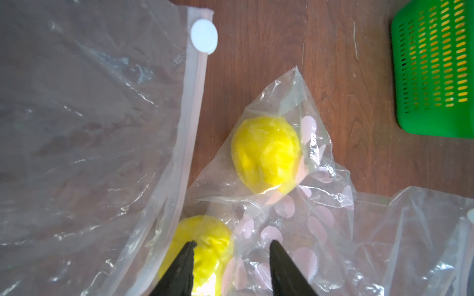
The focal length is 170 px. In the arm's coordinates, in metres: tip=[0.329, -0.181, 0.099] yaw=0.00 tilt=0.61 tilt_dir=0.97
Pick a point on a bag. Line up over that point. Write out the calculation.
Bag: at (102, 66)
Spot straight below the gripper: (210, 213)
Gap right in the picture ≈ -0.088 m
Gap up in the picture ≈ 0.120 m
Picture right, in the arm's axes = (cos(yaw), sin(yaw)) = (cos(0.00), sin(0.00)) = (1.000, 0.000)
Picture up, in the arm's axes = (-sin(yaw), cos(yaw)) = (0.000, 1.000)
Move = gap right × picture right + gap up × picture up = -0.088 × (1.000, 0.000) + 0.120 × (0.000, 1.000) = (-0.088, 0.120) m
Goal = tip + move = (0.329, -0.181) + (-0.088, 0.120) = (0.241, -0.061) m
Distance to move = √((-0.088)² + 0.120²) = 0.149 m
Lined up to begin with (within 0.02 m)? 0.149 ≥ 0.02, so no
